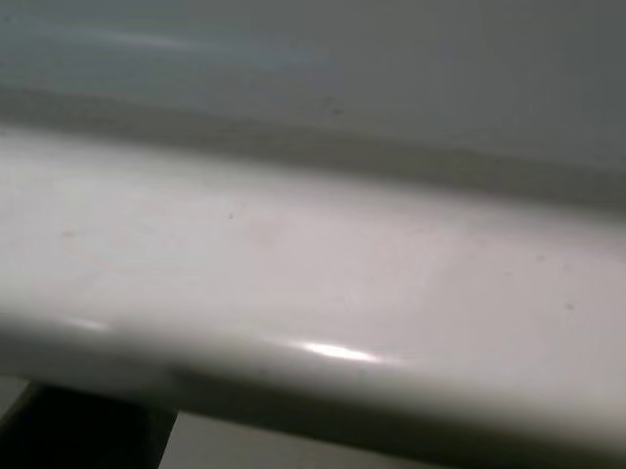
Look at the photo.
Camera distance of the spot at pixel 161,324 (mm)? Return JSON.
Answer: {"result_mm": 81}
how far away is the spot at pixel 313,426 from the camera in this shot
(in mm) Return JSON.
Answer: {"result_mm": 84}
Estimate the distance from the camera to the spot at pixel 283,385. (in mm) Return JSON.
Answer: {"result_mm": 78}
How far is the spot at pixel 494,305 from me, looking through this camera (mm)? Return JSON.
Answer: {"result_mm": 87}
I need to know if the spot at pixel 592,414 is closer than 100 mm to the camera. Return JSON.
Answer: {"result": true}
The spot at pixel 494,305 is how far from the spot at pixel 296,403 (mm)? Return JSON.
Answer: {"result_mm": 47}
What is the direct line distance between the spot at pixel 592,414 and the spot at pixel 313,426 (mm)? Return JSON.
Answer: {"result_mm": 52}
